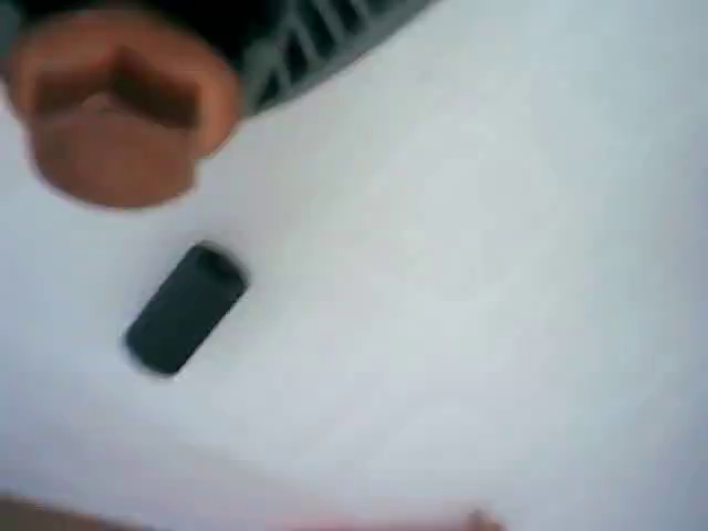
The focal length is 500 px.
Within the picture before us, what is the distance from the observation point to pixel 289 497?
24.0 centimetres

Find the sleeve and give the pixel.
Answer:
[183, 311]

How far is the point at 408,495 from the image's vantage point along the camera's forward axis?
0.768ft
